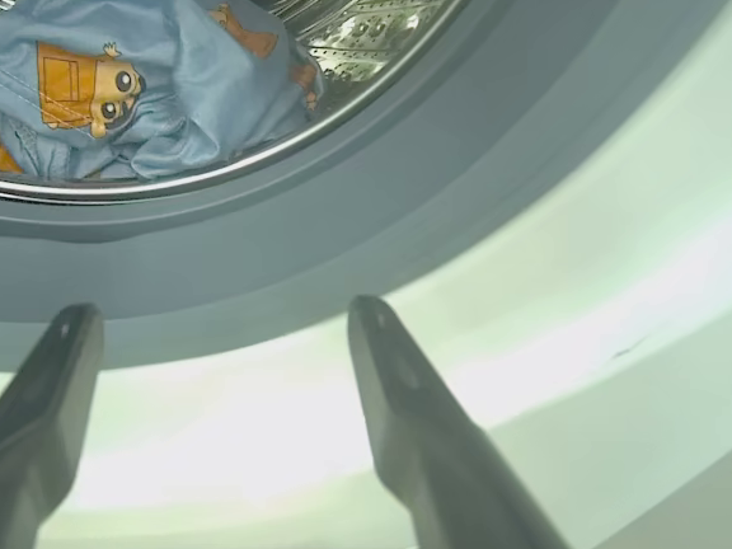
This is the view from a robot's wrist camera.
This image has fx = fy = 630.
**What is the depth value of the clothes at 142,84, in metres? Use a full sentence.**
The camera's distance to the clothes at 142,84 comes out to 0.246 m.

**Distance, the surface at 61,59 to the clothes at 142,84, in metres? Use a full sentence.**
The distance from the surface at 61,59 to the clothes at 142,84 is 0.036 m.

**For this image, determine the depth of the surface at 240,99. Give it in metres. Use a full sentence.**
Along the camera's viewing axis, the surface at 240,99 is 0.236 m out.

